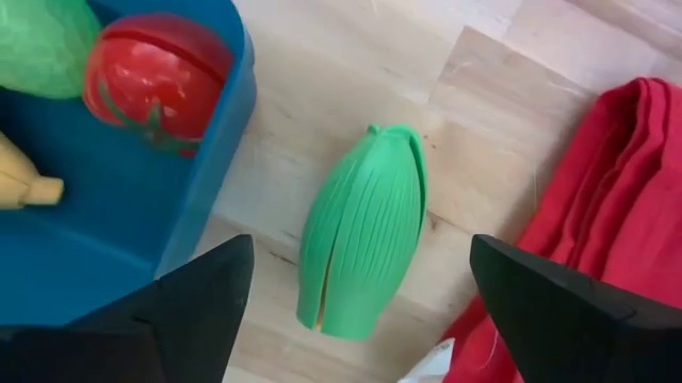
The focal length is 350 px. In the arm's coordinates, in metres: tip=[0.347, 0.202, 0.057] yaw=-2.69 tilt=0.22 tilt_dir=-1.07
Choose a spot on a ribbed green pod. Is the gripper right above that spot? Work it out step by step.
Ribbed green pod: pixel (362, 245)
Where the gripper would land: (365, 221)
Error right in the picture ≈ -0.001 m
Error up in the picture ≈ -0.011 m
Picture right, in the arm's axes = (cos(yaw), sin(yaw)) = (cos(-2.69), sin(-2.69)) = (-0.900, -0.436)
Picture up, in the arm's axes = (-sin(yaw), cos(yaw)) = (0.436, -0.900)
Move = error right × picture right + error up × picture up = -0.001 × (-0.900, -0.436) + (-0.011) × (0.436, -0.900) = (-0.004, 0.010) m
New position = tip + move = (0.347, 0.202) + (-0.004, 0.010) = (0.343, 0.212) m
Length of the move = √((-0.004)² + 0.010²) = 0.011 m
Lined up (within 0.02 m)? 0.011 < 0.02, so yes
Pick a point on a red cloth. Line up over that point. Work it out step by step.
Red cloth: pixel (597, 202)
Where the gripper would land: (365, 221)
Error right in the picture ≈ 0.121 m
Error up in the picture ≈ 0.004 m
Picture right, in the arm's axes = (cos(yaw), sin(yaw)) = (cos(-2.69), sin(-2.69)) = (-0.900, -0.436)
Picture up, in the arm's axes = (-sin(yaw), cos(yaw)) = (0.436, -0.900)
Move = error right × picture right + error up × picture up = 0.121 × (-0.900, -0.436) + 0.004 × (0.436, -0.900) = (-0.107, -0.056) m
New position = tip + move = (0.347, 0.202) + (-0.107, -0.056) = (0.240, 0.146) m
Length of the move = √((-0.107)² + (-0.056)²) = 0.121 m
Lined up already (within 0.02 m)? 0.121 ≥ 0.02, so no
